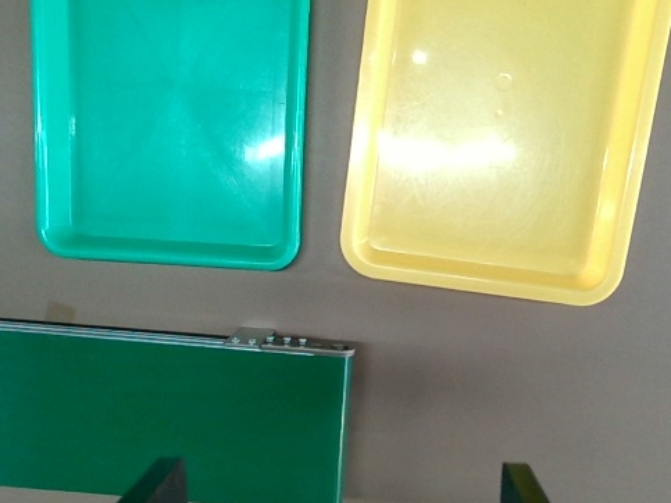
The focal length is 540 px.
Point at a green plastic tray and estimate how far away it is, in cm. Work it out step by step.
Location: (168, 45)
Edge pixels: (35, 105), (303, 105)
Size in pixels = 303 − 35 = 268 px
Real size ≈ 25.0 cm
Depth = focal length × real size ÷ size in pixels = 540 × 25.0 ÷ 268 = 50.4 cm
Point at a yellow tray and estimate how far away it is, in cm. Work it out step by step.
Location: (514, 53)
Edge pixels: (359, 91), (650, 126)
Size in pixels = √((650 − 359)² + (126 − 91)²) = 293 px
Real size ≈ 26.3 cm
Depth = focal length × real size ÷ size in pixels = 540 × 26.3 ÷ 293 = 48.5 cm
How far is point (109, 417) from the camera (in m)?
0.486
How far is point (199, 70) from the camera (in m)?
0.508
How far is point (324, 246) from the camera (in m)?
0.528
